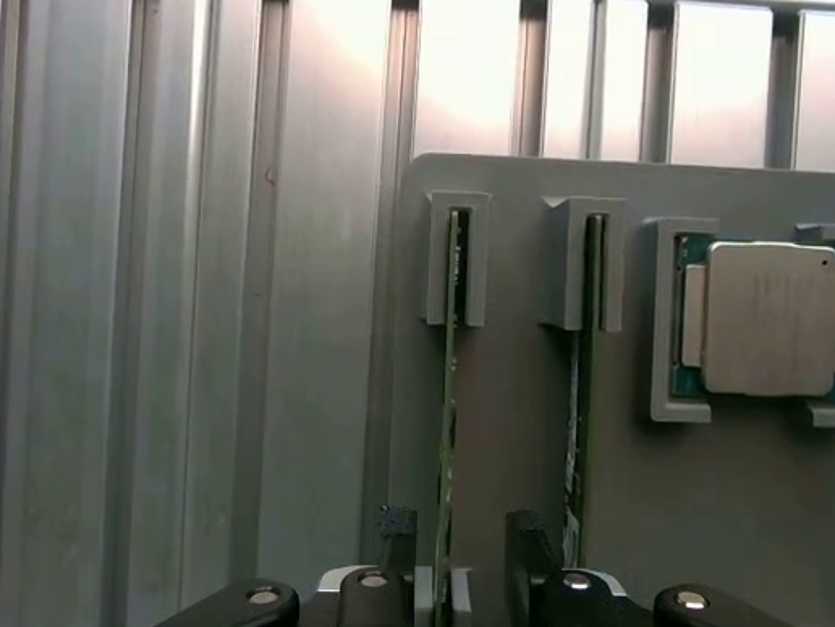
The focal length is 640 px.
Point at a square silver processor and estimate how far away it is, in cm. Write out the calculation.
Location: (772, 292)
Endpoints: (768, 396), (773, 244)
Size in the image = sqrt((773 - 768)^2 + (396 - 244)^2) = 152 px
True size ≈ 4.3 cm
Distance = focal length * true size / size in the image = 640 * 4.3 / 152 = 18.1 cm
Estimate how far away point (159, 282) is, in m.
0.196
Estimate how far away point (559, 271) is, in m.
0.177
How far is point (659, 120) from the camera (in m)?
0.201
